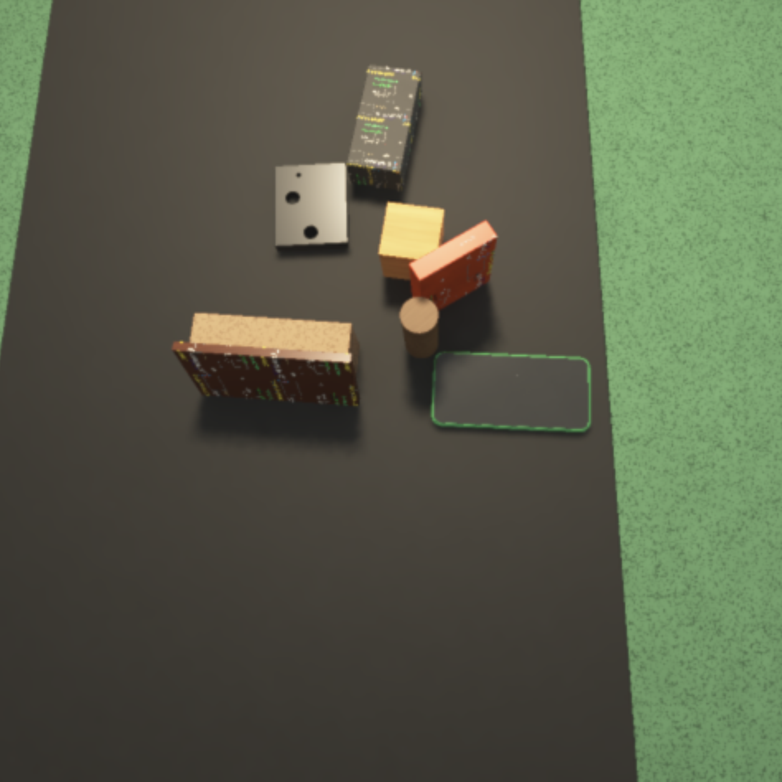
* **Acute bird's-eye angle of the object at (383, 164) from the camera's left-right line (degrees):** 79
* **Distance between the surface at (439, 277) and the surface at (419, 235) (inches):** 2.5
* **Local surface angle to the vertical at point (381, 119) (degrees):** 90
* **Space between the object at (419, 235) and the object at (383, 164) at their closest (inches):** 1.7
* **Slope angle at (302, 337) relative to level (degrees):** 0
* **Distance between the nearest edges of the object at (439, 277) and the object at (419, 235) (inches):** 0.3
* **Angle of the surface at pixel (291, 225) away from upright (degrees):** 90
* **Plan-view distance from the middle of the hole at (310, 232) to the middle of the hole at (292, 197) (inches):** 1.7
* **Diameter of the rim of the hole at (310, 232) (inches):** 0.6
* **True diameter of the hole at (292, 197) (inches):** 0.6
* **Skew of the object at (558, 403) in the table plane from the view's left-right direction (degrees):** 4
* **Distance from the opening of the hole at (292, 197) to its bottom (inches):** 0.4
